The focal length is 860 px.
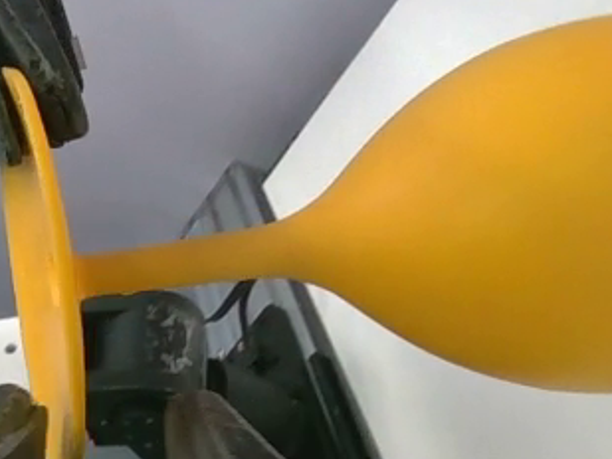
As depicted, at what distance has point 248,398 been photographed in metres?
0.497

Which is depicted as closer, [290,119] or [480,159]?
[480,159]

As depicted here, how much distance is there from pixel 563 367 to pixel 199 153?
59.7 centimetres

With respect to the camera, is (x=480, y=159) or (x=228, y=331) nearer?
(x=480, y=159)

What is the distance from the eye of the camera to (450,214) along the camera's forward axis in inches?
6.45

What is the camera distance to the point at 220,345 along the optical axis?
0.640 m

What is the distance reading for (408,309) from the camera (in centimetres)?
16.9

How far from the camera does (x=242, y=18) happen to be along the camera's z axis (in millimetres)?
690

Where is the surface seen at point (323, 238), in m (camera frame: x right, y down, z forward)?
(0.003, 0.002, 0.167)

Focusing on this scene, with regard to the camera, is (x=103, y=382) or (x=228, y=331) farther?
(x=228, y=331)

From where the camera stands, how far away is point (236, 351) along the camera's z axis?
0.596 metres

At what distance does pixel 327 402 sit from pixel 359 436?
0.103 feet

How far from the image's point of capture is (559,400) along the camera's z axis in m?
0.397

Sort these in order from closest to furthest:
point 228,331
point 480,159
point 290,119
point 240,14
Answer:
point 480,159, point 228,331, point 240,14, point 290,119

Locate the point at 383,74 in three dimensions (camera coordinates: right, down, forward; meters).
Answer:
(0.049, -0.106, 0.626)

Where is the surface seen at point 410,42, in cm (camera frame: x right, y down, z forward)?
(6.6, -12.4, 61.4)

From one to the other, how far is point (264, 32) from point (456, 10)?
17.2cm

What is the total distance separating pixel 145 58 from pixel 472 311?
1.852 ft

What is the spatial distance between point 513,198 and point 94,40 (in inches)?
22.05

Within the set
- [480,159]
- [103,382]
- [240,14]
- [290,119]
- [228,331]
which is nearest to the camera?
[480,159]

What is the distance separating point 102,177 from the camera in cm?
73.2

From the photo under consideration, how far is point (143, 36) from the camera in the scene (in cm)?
67.6

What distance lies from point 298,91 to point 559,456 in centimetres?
42.6
